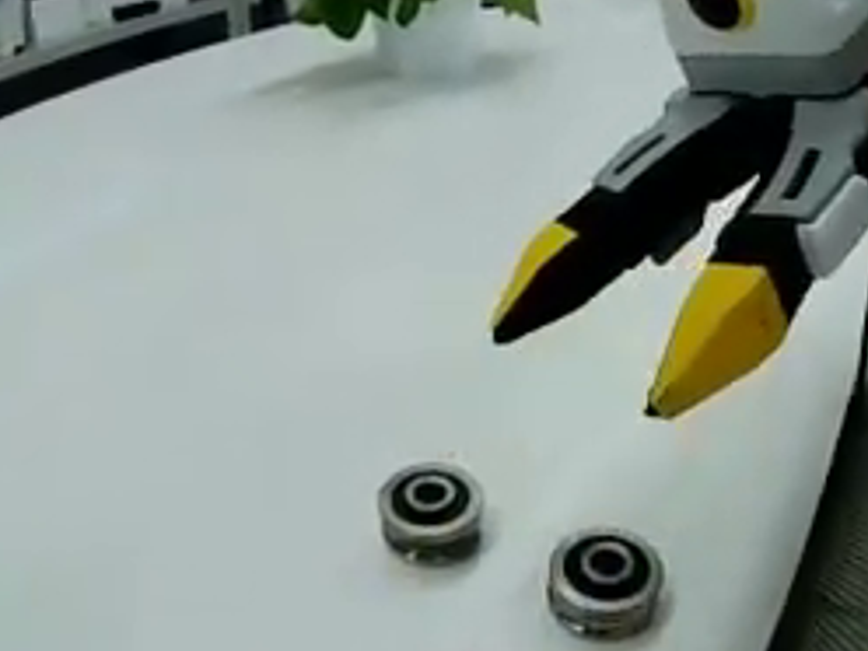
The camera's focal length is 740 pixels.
Q: To grasp the small metal wheel located at (610, 579), what opening width is needed?
[1] 73 mm
[2] 42 mm
A: [2] 42 mm
Q: What distance is the small metal wheel located at (610, 579) from the camera at?
[1] 150 mm
[2] 87 mm
[3] 259 mm
A: [3] 259 mm
